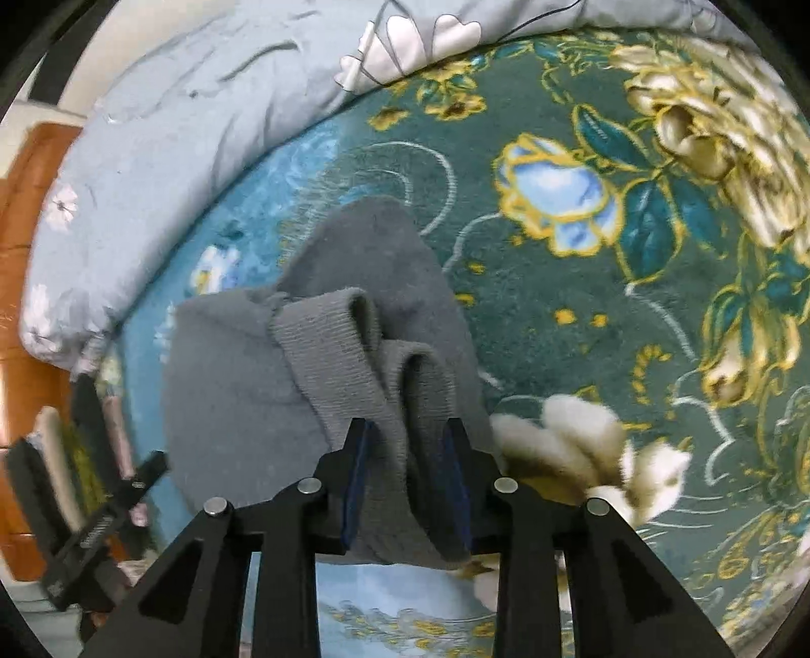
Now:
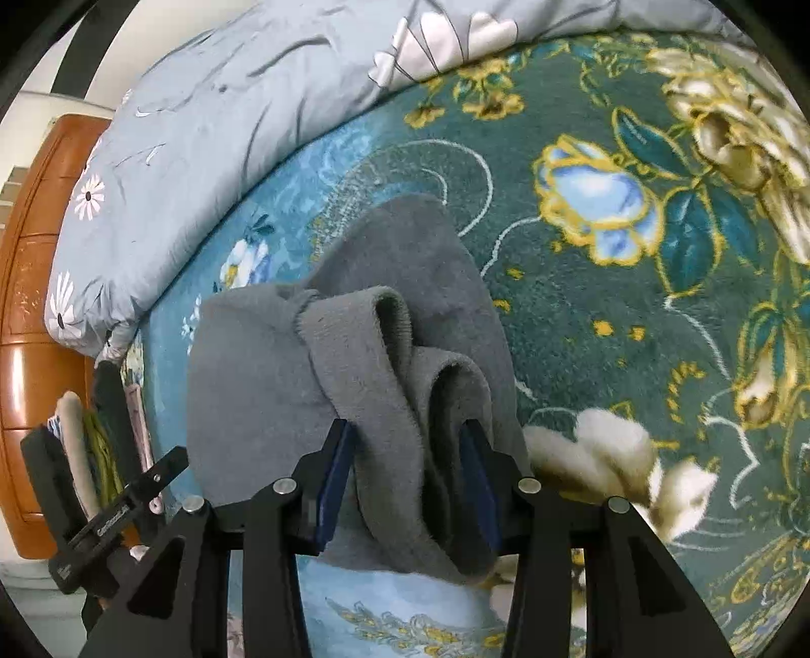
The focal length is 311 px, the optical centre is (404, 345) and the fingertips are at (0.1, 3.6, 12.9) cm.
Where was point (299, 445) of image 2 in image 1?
[282, 444]
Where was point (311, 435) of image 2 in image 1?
[293, 434]
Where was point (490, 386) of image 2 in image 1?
[454, 376]
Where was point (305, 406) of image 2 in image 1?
[283, 405]
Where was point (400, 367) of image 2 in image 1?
[373, 363]
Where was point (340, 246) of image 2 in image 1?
[305, 250]
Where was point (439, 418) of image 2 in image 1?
[409, 410]
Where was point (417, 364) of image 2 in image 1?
[384, 358]
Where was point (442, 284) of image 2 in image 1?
[405, 281]
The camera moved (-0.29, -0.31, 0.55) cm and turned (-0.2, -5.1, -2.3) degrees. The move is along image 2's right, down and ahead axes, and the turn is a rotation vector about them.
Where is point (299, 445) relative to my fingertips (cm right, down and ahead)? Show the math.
Same point in image 1: (282, 444)
Lens distortion: too large to triangulate
Estimated depth ≈ 13.2 cm
Right of the camera ≈ -4.8 cm
Down from the camera ≈ 4.6 cm
From the fingertips = (right, down, depth) - fingertips = (-4.8, 4.6, 13.2) - (0.1, 3.6, 12.9) = (-4.9, 1.0, 0.3) cm
Would the fingertips close on that exact spot? maybe
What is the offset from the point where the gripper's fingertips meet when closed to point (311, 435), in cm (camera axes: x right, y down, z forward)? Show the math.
Same point in image 1: (293, 434)
Lens distortion: too large to triangulate
Estimated depth ≈ 12.9 cm
Right of the camera ≈ -4.1 cm
Down from the camera ≈ 4.0 cm
From the fingertips = (right, down, depth) - fingertips = (-4.1, 4.0, 12.9) - (0.1, 3.6, 12.9) = (-4.2, 0.4, 0.0) cm
Would the fingertips close on that exact spot? maybe
